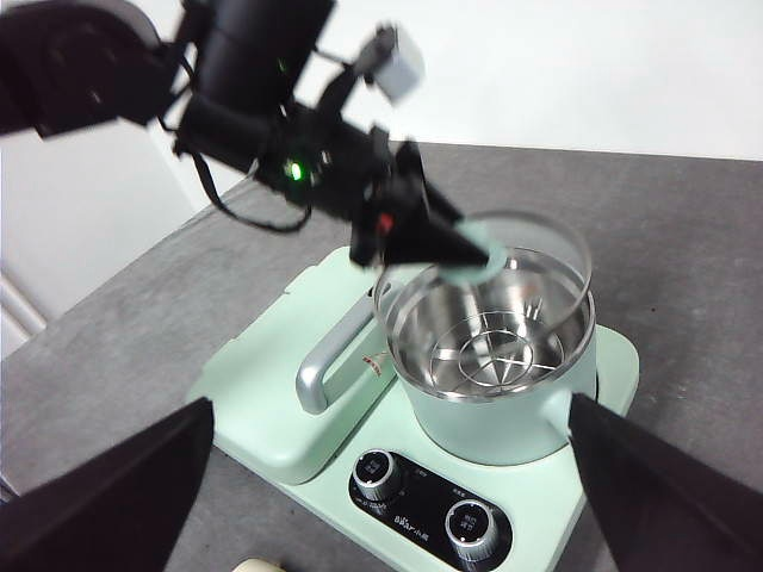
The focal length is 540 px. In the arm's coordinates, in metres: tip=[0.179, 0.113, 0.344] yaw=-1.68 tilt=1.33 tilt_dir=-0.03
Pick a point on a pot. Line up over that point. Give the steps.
Pot: at (476, 417)
Spot straight below the gripper: below the picture
Gap right in the picture ≈ -0.002 m
Gap up in the picture ≈ 0.159 m
Picture right, in the arm's axes = (cos(yaw), sin(yaw)) = (cos(-1.68), sin(-1.68)) = (-0.109, -0.994)
Picture up, in the arm's axes = (-sin(yaw), cos(yaw)) = (0.994, -0.109)
Move = gap right * picture right + gap up * picture up = -0.002 * (-0.109, -0.994) + 0.159 * (0.994, -0.109) = (0.158, -0.015) m
New position = tip + move = (0.179, 0.113) + (0.158, -0.015) = (0.337, 0.098) m
Distance to move = sqrt(0.158^2 + (-0.015)^2) = 0.159 m
Lined up before the move (within 0.02 m)? 0.159 >= 0.02, so no
